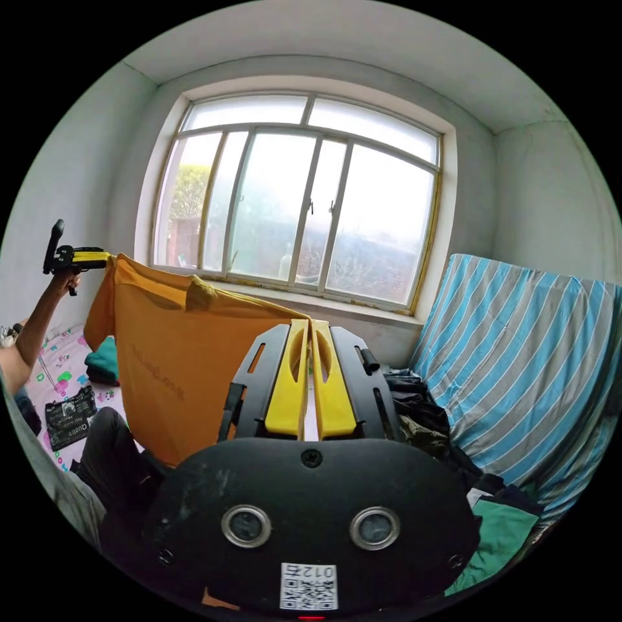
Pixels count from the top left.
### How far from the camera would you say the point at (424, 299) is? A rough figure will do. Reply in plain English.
159 centimetres from the camera.

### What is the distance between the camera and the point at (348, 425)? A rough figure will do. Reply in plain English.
I'd say 6 centimetres.

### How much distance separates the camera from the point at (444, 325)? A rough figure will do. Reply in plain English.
Looks like 114 centimetres.

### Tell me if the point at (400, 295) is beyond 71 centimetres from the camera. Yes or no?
yes

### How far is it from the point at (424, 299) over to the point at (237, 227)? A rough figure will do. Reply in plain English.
Around 192 centimetres.

